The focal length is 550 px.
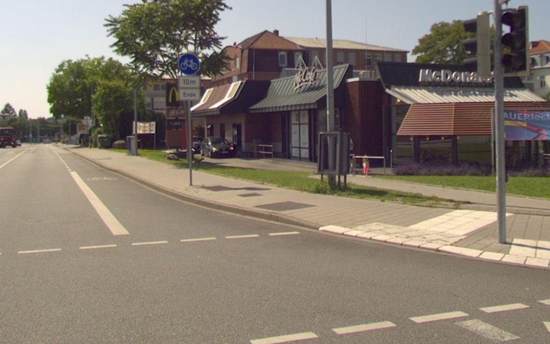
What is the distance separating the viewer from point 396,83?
2850 cm

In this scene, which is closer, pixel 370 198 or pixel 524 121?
pixel 370 198

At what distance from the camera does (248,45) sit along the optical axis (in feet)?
245

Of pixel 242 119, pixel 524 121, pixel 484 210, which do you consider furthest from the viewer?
pixel 242 119

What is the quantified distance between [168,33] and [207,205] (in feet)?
56.7

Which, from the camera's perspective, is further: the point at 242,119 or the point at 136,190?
the point at 242,119

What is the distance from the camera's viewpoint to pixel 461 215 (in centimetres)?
924

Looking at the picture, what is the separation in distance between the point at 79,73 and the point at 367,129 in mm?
50403

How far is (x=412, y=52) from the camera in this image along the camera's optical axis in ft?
227

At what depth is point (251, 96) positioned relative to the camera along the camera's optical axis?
3917 centimetres

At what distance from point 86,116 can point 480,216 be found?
68446 millimetres

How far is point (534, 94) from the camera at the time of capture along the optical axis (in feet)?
102

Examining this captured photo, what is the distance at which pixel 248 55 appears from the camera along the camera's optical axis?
242 feet

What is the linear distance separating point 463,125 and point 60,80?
5654cm

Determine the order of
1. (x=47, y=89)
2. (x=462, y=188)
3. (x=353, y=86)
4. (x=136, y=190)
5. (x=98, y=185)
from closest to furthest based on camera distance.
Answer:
1. (x=462, y=188)
2. (x=136, y=190)
3. (x=98, y=185)
4. (x=353, y=86)
5. (x=47, y=89)

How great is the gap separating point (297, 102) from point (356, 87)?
13.0 ft

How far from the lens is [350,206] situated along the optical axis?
33.7 ft

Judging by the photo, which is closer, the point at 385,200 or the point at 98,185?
the point at 385,200

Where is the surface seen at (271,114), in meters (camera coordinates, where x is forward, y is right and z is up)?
(39.23, -0.23, 4.03)

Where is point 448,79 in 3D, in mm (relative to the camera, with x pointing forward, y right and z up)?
(29459, 9215, 4820)

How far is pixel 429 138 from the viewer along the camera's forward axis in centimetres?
2913

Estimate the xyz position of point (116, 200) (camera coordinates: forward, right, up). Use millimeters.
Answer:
(12636, -3622, -616)

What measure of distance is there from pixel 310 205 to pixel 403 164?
16130 millimetres
